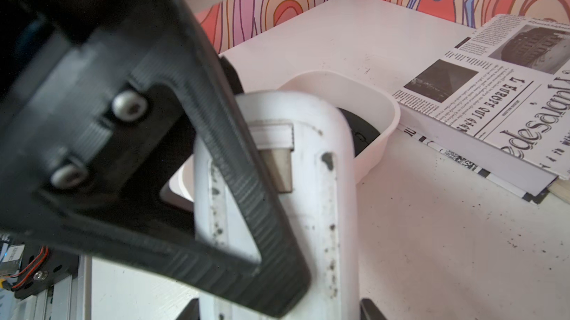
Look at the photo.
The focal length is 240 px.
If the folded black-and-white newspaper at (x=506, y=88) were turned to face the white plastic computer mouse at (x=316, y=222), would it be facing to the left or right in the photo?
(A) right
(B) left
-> (B)
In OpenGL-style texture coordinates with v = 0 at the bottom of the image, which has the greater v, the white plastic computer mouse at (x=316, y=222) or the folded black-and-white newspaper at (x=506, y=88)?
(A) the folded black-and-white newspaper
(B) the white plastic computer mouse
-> (A)
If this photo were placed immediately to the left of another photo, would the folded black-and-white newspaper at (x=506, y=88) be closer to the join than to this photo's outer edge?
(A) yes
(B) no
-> (A)
